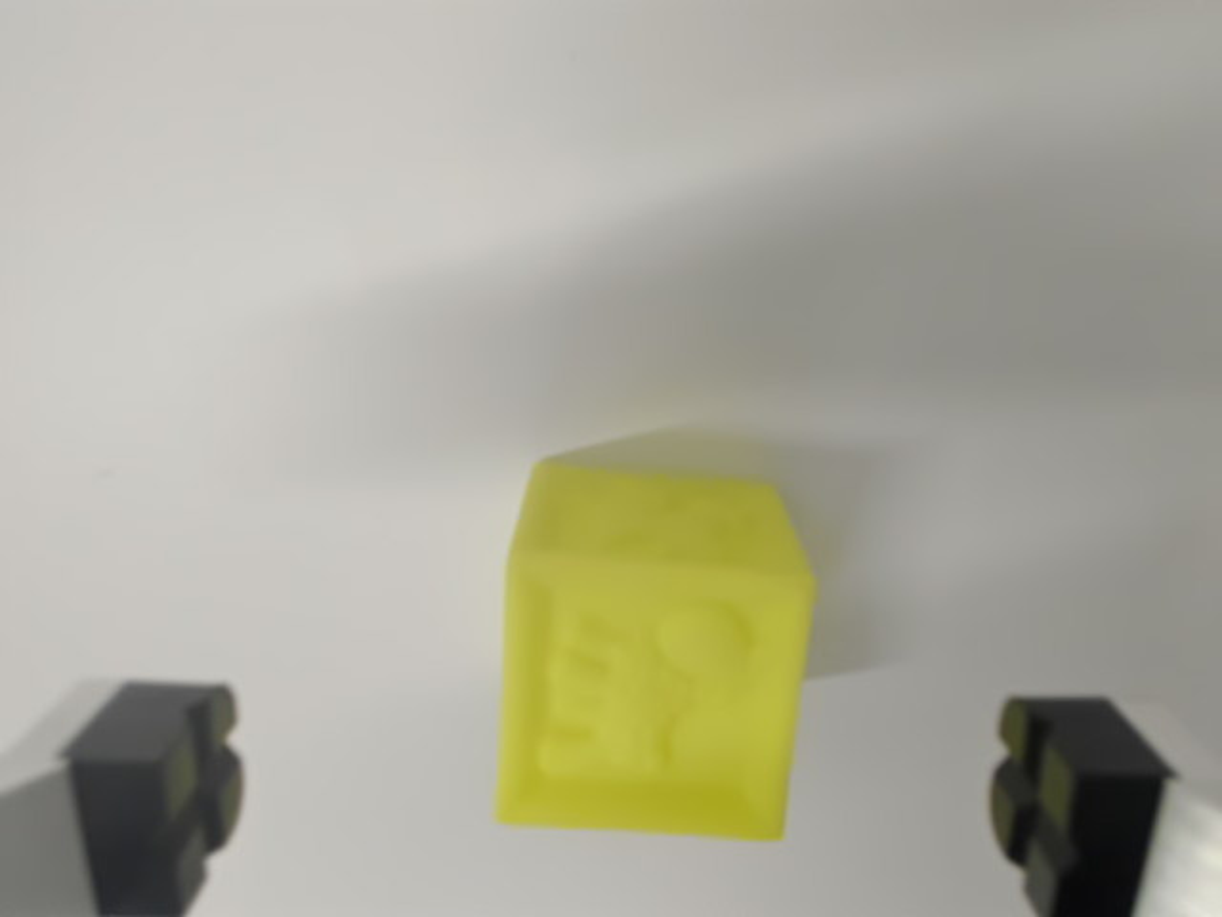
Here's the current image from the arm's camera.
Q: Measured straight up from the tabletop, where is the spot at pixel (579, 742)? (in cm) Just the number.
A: 5.3
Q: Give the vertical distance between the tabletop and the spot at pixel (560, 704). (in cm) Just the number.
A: 5.3
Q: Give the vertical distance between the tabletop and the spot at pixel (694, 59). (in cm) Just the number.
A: 0.0
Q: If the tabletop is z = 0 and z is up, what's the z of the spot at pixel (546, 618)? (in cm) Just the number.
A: 5.3
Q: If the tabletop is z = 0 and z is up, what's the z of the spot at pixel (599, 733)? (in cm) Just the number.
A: 5.3
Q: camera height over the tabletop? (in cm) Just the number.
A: 20.6
